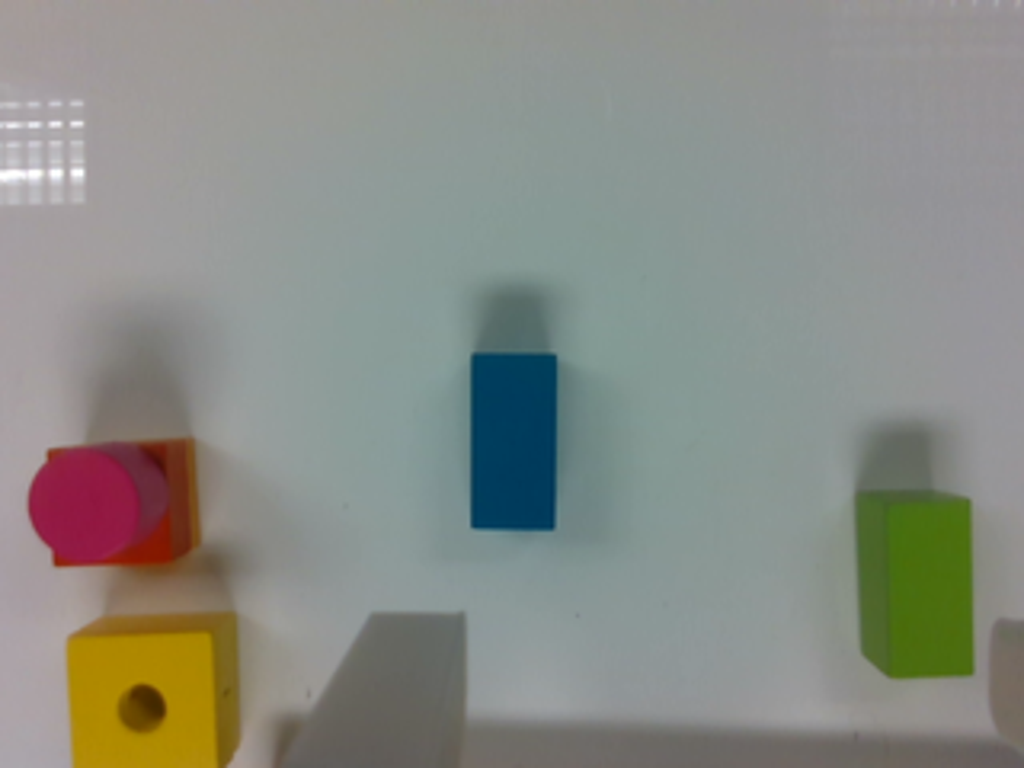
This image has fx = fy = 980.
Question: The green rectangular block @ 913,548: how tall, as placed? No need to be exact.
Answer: approx. 0.03 m

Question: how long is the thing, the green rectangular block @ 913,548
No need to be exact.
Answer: approx. 0.06 m

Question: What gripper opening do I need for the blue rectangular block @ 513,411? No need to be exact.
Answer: approx. 0.03 m

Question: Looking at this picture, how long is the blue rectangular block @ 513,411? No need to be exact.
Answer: approx. 0.06 m

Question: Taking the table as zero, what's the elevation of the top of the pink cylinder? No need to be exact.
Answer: approx. 0.05 m

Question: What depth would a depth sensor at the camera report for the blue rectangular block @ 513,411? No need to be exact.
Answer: approx. 0.33 m

